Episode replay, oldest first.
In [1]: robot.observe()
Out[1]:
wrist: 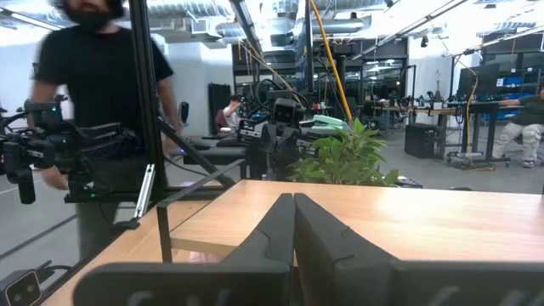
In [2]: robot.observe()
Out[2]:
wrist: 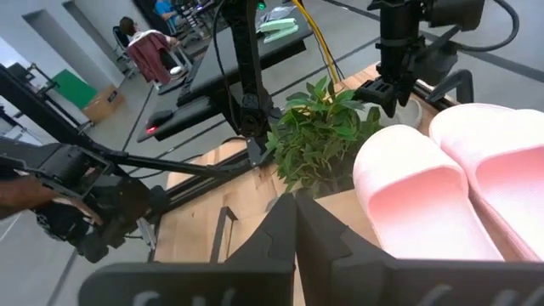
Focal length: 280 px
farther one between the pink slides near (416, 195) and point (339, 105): point (339, 105)
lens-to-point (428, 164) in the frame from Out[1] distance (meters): 4.32
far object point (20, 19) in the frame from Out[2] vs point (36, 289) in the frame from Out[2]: point (20, 19) in the frame from Out[2]
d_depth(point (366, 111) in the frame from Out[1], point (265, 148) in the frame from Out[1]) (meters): 5.01
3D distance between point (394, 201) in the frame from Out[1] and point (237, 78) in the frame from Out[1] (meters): 5.34
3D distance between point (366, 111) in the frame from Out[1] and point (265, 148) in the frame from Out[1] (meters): 5.45
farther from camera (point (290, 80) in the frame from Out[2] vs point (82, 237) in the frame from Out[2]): point (290, 80) in the frame from Out[2]
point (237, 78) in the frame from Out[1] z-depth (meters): 5.38
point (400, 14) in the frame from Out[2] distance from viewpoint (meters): 0.40
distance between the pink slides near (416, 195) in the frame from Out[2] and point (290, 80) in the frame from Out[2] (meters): 2.85
